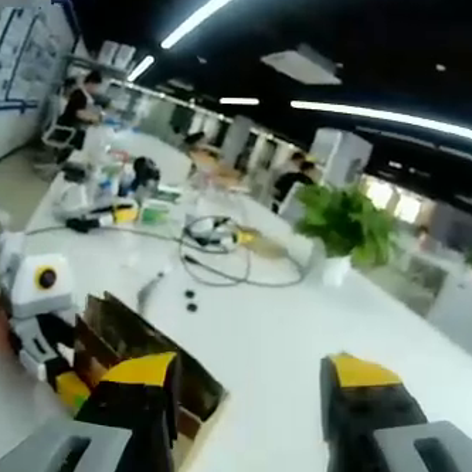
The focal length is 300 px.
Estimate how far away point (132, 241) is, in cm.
71.3
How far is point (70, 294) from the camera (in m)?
0.273
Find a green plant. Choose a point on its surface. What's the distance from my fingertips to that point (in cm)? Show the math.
Where the fingertips would meet: at (270, 345), depth ≈ 12.8 cm
Green plant: at (353, 228), depth ≈ 82.9 cm
Ahead = object depth − fingertip depth = 82.9 − 12.8 = 70.1 cm
Right of the fingertips ≈ 30.1 cm
Down from the fingertips ≈ -3.9 cm
Distance = √(ahead² + right² + down²) = √(70.1² + 30.1² + (-3.9)²) = 76.4 cm
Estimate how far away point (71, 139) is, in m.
3.201
